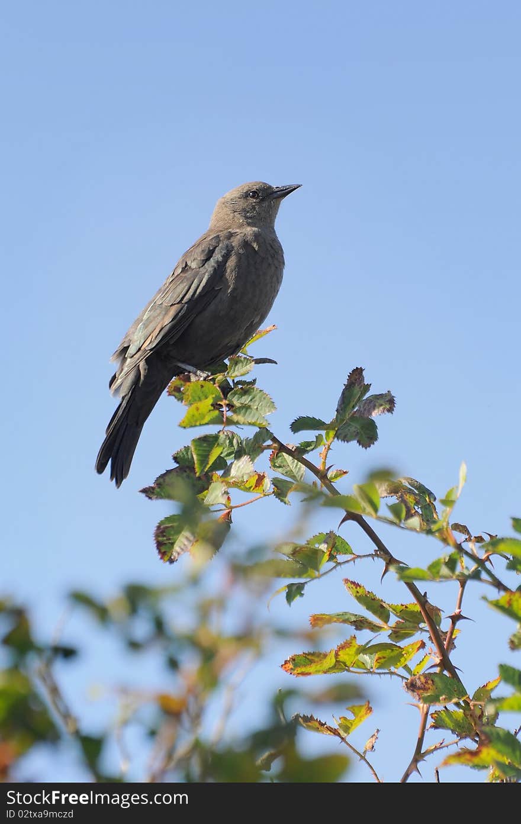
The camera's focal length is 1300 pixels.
<question>Give an estimate of the distance between point <242, 262> and the bird @ <197, 312>.
A) 4.2 cm
B) 1.9 cm
C) 9.2 cm</question>
<answer>A</answer>
<question>the depth at the bird @ <197, 312>?
A) 74.7 cm
B) 34.5 cm
C) 161.6 cm</question>
<answer>A</answer>
<question>How far does point <242, 262> lie from the point of view of this shot?
A) 332.6 cm
B) 159.1 cm
C) 76.1 cm
D) 36.4 cm</question>
<answer>C</answer>
<question>Give the depth of point <199, 273> relative to the camera.
A) 38.1 cm
B) 75.4 cm</question>
<answer>B</answer>
<question>How far apart are point <254, 288> and point <153, 330> in real space, point to point?
A) 4.3 cm
B) 1.9 cm
C) 6.5 cm
D) 2.8 cm</question>
<answer>C</answer>
<question>Has point <254, 288> got more than 100 cm of space between it and the camera?
A) Yes
B) No</question>
<answer>B</answer>
